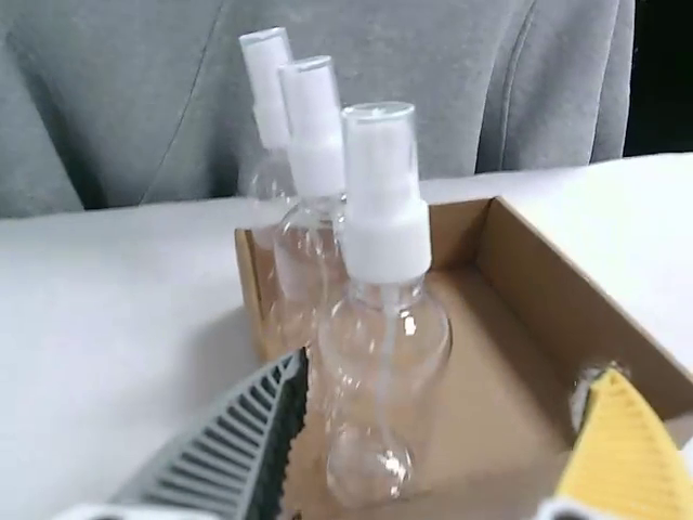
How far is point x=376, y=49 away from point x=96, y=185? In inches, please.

9.5 in.

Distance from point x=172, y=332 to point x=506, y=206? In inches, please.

7.7 in.

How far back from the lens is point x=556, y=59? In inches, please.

14.7 in.

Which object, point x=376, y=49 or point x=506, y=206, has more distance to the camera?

Point x=376, y=49.

